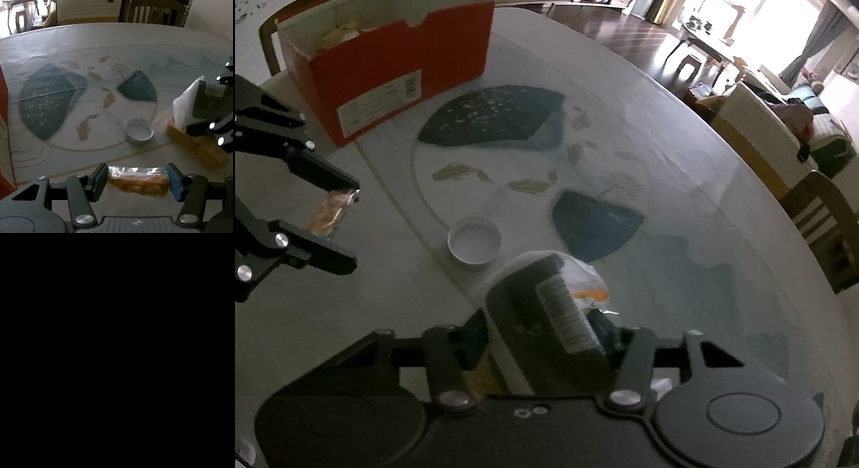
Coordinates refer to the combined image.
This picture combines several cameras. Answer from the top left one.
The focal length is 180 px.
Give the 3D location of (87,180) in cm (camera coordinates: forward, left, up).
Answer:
(11.4, 2.0, -4.3)

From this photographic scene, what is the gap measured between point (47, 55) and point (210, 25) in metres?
1.006

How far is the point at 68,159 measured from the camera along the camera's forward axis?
0.697 ft

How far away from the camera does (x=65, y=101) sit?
0.278 metres

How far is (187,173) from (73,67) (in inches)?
11.04

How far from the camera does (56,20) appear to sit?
1571mm

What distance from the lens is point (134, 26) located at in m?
0.535

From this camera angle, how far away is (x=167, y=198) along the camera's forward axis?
0.619ft

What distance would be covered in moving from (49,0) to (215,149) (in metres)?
2.795

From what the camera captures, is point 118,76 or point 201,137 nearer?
point 201,137

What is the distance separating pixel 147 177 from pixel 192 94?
0.114 metres

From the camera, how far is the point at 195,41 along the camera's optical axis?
535mm

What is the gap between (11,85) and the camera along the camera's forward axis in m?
0.293

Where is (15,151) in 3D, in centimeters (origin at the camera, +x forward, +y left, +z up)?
(20.9, 13.8, -4.5)

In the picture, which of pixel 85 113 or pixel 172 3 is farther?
pixel 172 3

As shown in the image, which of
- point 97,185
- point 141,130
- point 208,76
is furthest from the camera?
point 208,76

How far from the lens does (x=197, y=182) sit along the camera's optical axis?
0.311 feet
